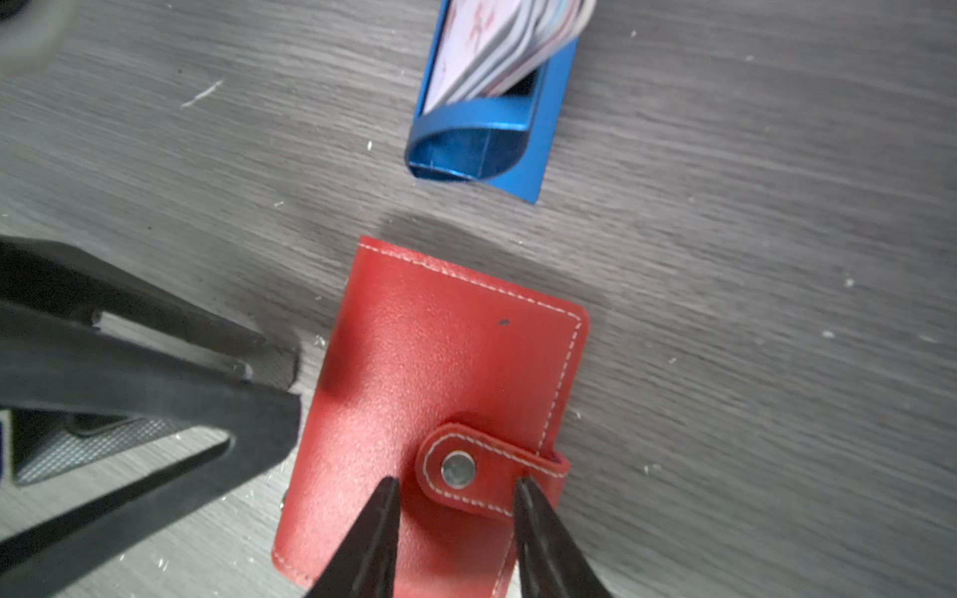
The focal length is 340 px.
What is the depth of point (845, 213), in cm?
8.9
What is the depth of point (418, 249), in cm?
11.7
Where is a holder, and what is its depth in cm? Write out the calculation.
Location: (440, 353)
Endpoints: (312, 404), (566, 477)
Size in the image = √((566 - 312)² + (477 - 404)²) = 264 px
Physical size ≈ 7.6 cm
Distance from the camera = focal length · physical size / size in the image = 340 · 7.6 / 264 = 9.8 cm
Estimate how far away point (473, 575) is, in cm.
9.3
